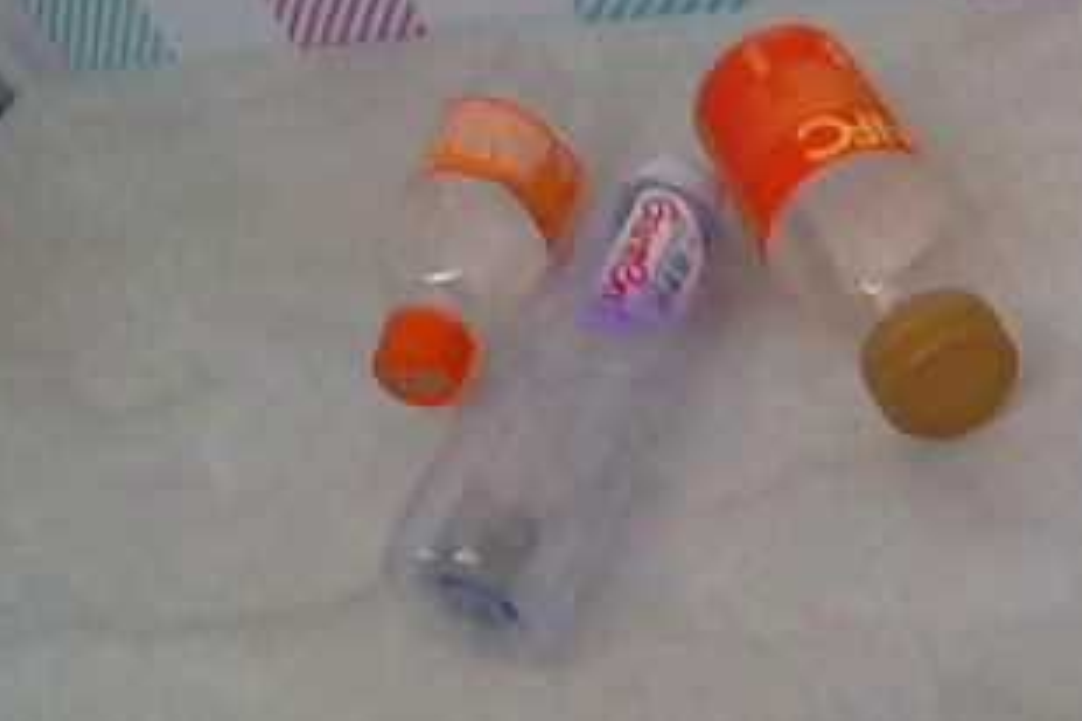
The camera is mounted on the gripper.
- Spin the picture a full turn in its own plane. Which side of the blue-labelled bottle located at (502, 540) is the labelled bottle located at (845, 208) on then, right or left?
= right
- Suppose a tracker confused the two and placed the brown cap located at (940, 358) at the blue-labelled bottle located at (502, 540)'s location. In the image, is its error toward the left or right?
= left
- With pixel x increasing to the right, is the image centre's x minus the labelled bottle located at (845, 208)'s x-coordinate negative or positive?
= negative
- With sorted(objs, key=lambda o: -o.x), would the brown cap located at (940, 358) appear after or before a detection at the image's centre column?
= before
